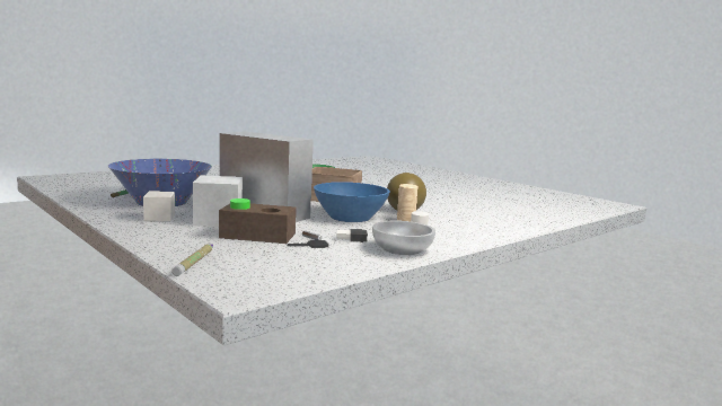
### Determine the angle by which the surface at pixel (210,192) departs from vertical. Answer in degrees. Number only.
0

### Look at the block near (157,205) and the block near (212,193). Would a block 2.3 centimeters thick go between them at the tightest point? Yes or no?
yes

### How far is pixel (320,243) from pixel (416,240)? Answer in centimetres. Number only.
12.5

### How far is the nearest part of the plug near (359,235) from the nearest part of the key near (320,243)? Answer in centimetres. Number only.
2.0

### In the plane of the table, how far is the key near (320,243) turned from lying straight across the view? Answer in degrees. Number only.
17

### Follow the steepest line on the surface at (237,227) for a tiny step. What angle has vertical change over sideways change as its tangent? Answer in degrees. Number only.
90

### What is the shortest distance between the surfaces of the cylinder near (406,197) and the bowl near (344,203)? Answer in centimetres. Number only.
1.4

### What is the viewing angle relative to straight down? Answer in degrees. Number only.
78

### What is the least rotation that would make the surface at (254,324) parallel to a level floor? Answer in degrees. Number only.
90

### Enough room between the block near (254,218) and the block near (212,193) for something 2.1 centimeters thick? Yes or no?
no

